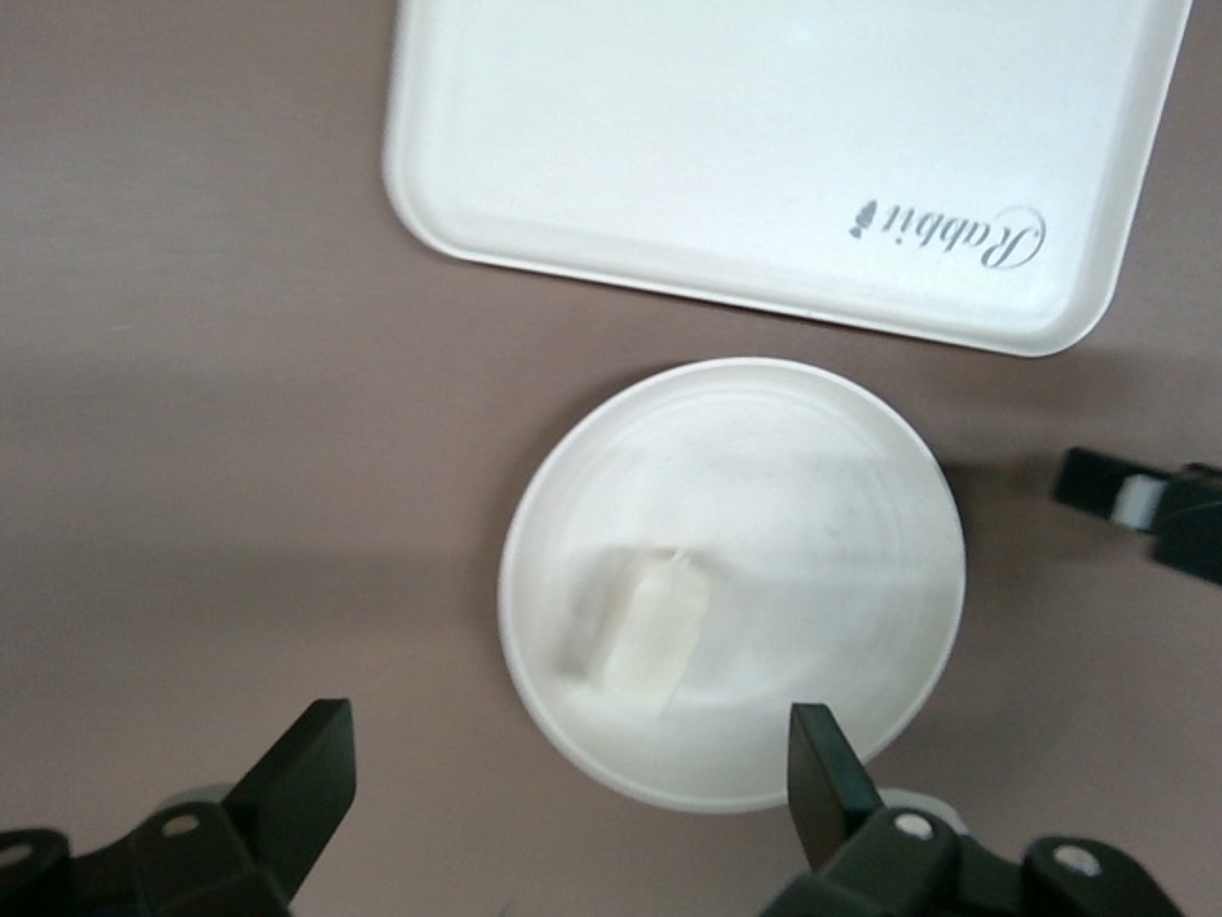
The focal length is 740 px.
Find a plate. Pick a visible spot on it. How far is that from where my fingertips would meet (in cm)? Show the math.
Where the fingertips would meet: pixel (570, 746), depth ≈ 16.4 cm
Plate: pixel (802, 518), depth ≈ 32.6 cm
Forward = object depth - fingertip depth = 32.6 - 16.4 = 16.2 cm
Right of the fingertips ≈ 9.2 cm
Down from the fingertips ≈ -3.9 cm
Distance = sqrt(forward^2 + right^2 + down^2) = sqrt(16.2^2 + 9.2^2 + (-3.9)^2) = 19.0 cm
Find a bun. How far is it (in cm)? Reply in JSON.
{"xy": [640, 619], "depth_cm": 32.3}
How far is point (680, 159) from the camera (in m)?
0.29
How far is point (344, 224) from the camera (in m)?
0.29
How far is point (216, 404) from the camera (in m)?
0.30
